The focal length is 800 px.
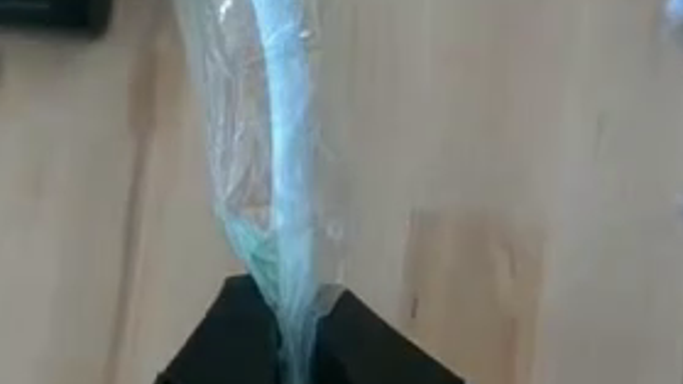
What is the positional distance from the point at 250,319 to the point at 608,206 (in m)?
0.213

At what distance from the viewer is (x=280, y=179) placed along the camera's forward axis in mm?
116

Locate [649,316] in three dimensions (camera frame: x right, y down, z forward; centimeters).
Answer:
(9.8, 4.0, 27.7)

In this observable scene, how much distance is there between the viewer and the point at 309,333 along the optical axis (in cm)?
9.2

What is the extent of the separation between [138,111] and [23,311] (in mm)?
89

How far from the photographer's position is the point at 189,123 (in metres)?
0.298

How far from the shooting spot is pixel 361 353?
0.085 m

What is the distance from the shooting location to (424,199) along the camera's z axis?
0.287 metres

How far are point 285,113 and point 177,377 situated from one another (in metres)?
0.051

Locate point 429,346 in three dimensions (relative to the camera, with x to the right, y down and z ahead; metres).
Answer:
(0.029, 0.052, 0.280)

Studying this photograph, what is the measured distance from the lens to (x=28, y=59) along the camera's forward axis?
0.308 meters

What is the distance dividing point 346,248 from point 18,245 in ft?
0.417

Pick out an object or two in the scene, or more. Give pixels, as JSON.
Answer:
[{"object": "clear plastic wrapper", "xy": [243, 74]}]

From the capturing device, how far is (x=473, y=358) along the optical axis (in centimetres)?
27.8

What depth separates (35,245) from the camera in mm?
295
